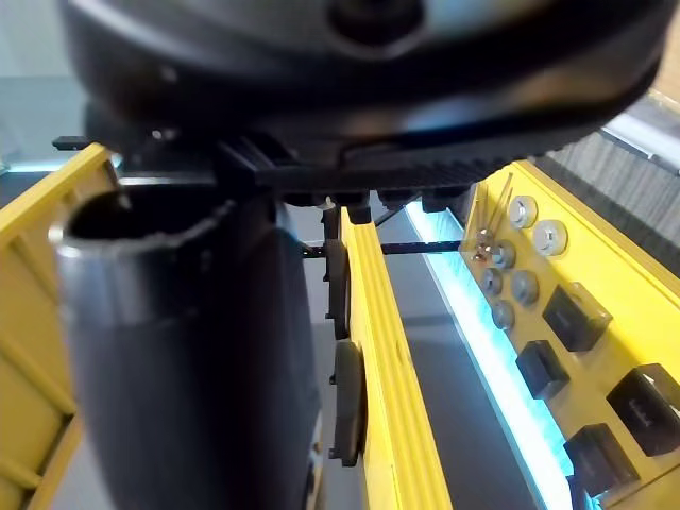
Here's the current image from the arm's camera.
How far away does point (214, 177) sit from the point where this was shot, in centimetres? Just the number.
5.6

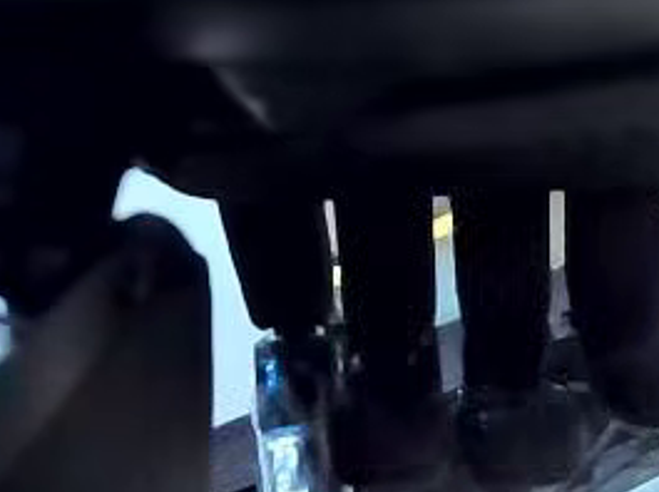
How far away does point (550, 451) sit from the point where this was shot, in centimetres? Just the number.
10.3

